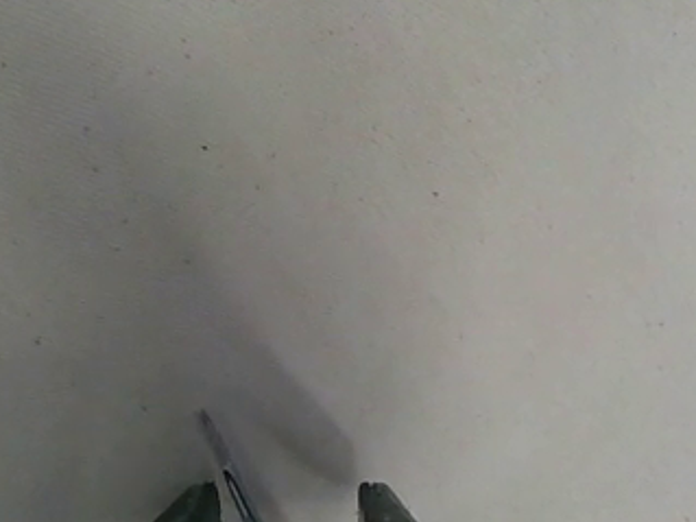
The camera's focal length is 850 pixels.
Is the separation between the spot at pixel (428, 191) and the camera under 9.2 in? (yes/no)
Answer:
yes
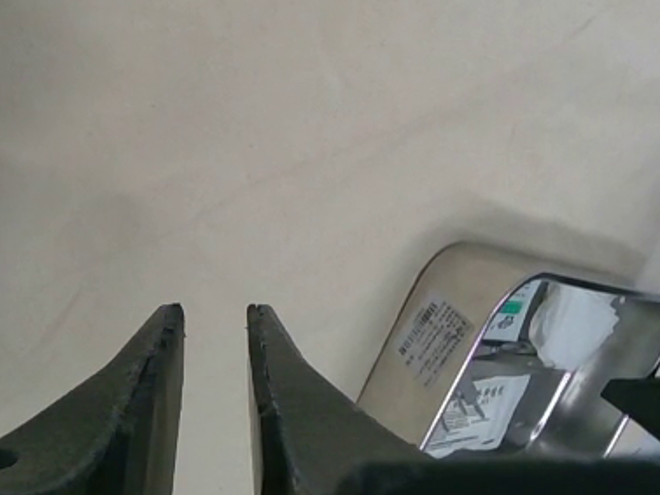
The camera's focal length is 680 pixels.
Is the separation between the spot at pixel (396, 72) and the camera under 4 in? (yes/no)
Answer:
no
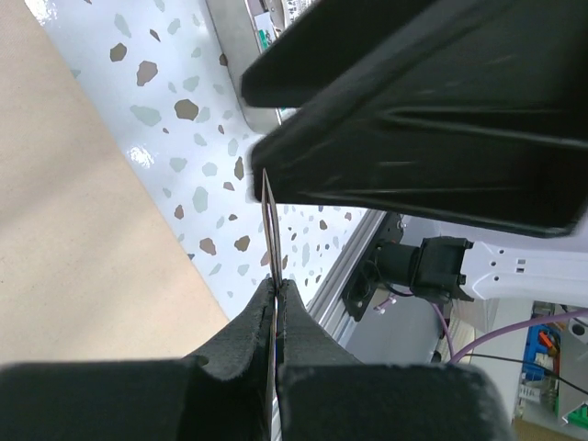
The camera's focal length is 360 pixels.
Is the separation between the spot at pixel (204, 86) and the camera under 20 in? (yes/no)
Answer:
yes
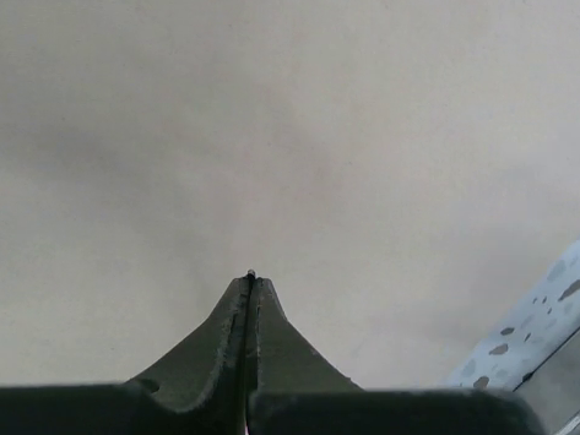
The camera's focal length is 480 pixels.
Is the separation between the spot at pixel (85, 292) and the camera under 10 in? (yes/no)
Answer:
yes
